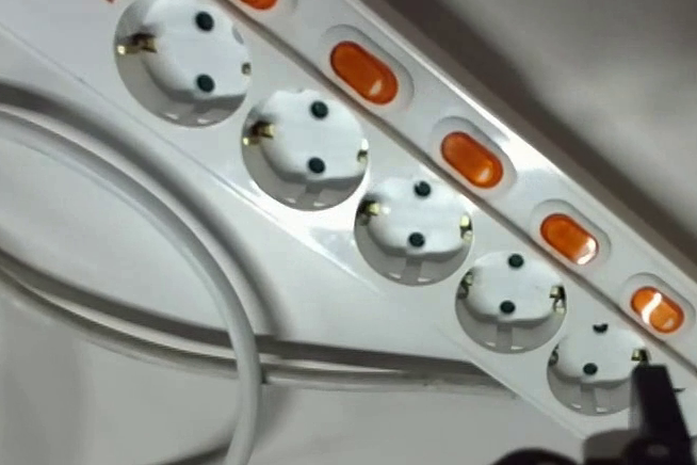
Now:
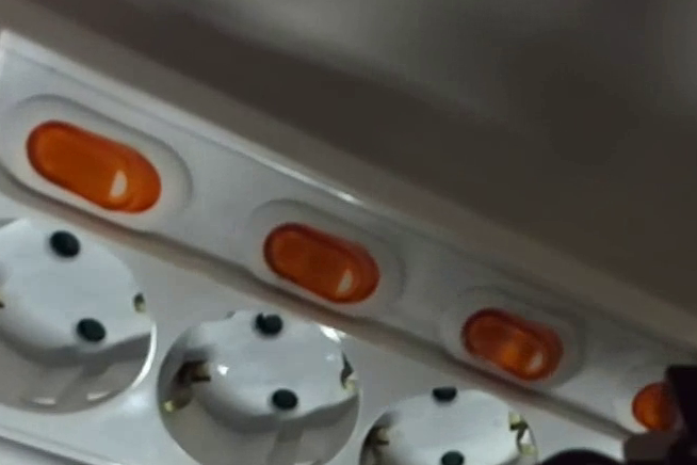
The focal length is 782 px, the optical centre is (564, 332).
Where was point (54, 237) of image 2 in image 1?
[199, 15]
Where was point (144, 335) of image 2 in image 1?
[238, 95]
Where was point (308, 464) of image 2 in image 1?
[323, 205]
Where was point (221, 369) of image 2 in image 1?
[280, 132]
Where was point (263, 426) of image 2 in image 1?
[298, 179]
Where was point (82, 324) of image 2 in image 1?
[200, 78]
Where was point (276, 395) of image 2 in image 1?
[311, 160]
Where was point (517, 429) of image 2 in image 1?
[464, 229]
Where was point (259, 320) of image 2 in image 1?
[313, 106]
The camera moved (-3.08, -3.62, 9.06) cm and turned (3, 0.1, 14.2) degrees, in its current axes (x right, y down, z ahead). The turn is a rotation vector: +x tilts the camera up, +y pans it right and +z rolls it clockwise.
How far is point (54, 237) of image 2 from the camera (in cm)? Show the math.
In image 1: (199, 15)
Lens distortion: small
With the camera's turn undone = (199, 15) rotated by (-3, -0.1, -14.2) degrees = (143, 158)
Disparity in x = 143 − 54 = 89 px
Pixels from centre = 143 − 564 = -421 px
Depth = (focal length × move right − pixels from centre × move ahead) / disparity = (782 × (-3.08) − (-421) × 9.06) / 89 = (-2408.56 − (-3814.26)) / 89 = 1405.7 / 89 = 15.8 cm
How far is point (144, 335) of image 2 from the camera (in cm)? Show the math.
In image 1: (238, 95)
Lens distortion: small
With the camera's turn undone = (238, 95) rotated by (-3, -0.1, -14.2) degrees = (198, 224)
Disparity in y = 224 − 335 = -111 px
Pixels from centre = 224 − 332 = -108 px
Depth = (focal length × move down − pixels from centre × move ahead) / disparity = (782 × (-3.62) − (-108) × 9.06) / (-111) = (-2830.84 − (-978.48)) / (-111) = -1852.36 / (-111) = 16.7 cm
